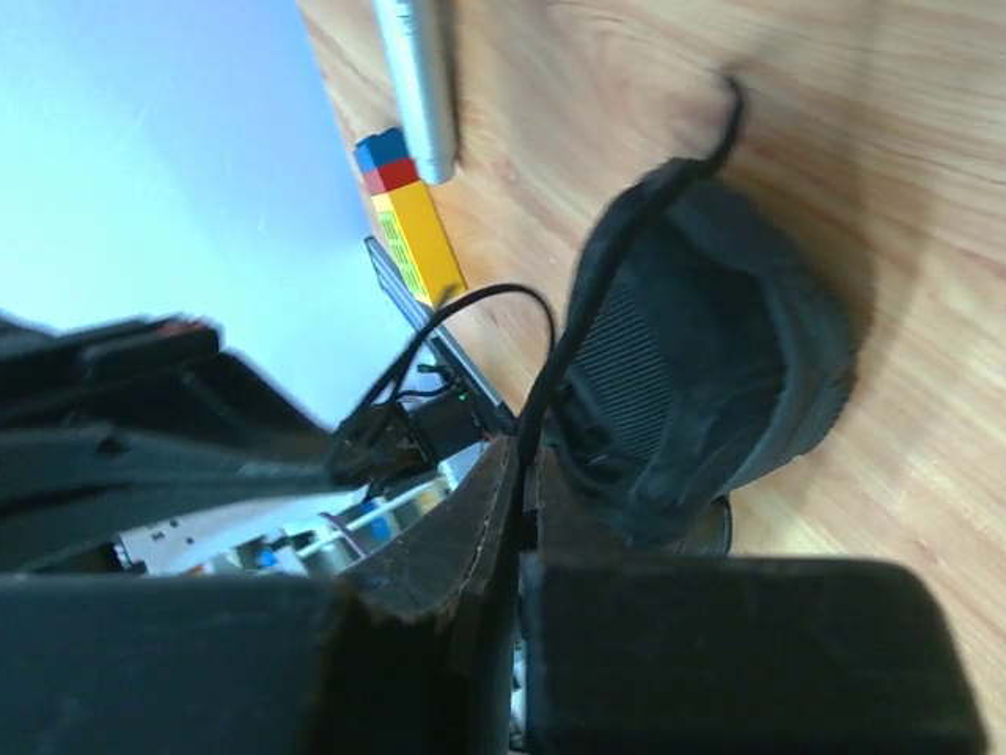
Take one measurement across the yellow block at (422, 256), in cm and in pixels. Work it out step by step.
True size: about 9.2 cm
Endpoints: (396, 189), (439, 298)
Apparent size = sqrt((439 - 396)^2 + (298 - 189)^2) = 117 px
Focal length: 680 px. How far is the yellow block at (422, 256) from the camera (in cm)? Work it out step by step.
Depth = focal length * true size / apparent size = 680 * 9.2 / 117 = 53.5 cm
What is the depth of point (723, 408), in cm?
19.2
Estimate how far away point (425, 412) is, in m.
0.675
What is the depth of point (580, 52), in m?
0.265
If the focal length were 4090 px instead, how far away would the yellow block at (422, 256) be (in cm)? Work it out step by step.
Depth = focal length * true size / apparent size = 4090 * 9.2 / 117 = 321.6 cm
